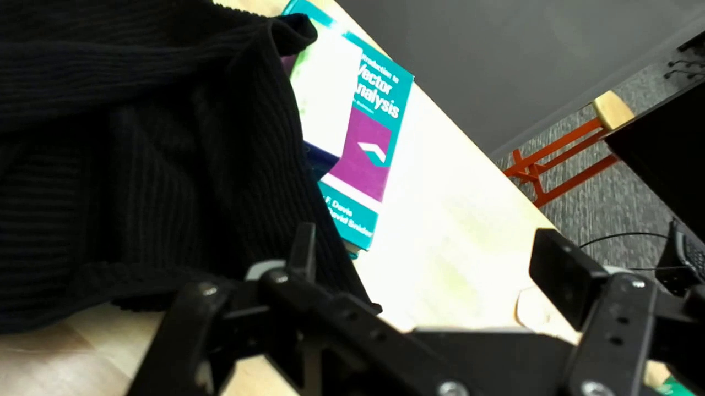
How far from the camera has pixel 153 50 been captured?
0.284m

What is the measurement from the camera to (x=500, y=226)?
452 millimetres

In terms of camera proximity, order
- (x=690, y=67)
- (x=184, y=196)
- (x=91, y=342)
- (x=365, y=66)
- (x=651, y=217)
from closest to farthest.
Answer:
(x=91, y=342) < (x=184, y=196) < (x=365, y=66) < (x=651, y=217) < (x=690, y=67)

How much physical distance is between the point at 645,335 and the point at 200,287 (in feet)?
0.343

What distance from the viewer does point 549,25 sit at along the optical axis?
43.52 inches

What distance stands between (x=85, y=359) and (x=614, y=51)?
1.305m

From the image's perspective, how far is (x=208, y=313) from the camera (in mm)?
97

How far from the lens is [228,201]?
0.857ft

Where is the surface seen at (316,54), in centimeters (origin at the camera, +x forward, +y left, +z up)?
(34.1, 3.0, 12.2)

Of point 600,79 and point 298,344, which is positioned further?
point 600,79

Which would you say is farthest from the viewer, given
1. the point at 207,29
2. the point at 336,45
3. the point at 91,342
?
the point at 336,45

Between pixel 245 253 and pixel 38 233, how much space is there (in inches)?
4.53

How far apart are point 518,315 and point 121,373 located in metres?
0.344

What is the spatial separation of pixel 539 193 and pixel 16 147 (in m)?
2.108

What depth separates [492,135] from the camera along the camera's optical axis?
1402mm

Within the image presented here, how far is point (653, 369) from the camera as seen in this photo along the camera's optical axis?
48.0cm

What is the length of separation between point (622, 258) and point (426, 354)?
2.994 metres

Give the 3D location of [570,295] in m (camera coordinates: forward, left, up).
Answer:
(0.135, -0.073, -0.032)

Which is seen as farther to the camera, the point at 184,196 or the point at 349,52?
the point at 349,52

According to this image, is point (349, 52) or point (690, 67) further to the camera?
point (690, 67)

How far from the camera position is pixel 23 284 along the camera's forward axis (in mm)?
216

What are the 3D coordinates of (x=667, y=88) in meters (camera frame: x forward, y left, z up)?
(4.538, -3.533, 1.236)

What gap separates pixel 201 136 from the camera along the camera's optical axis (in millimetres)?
277
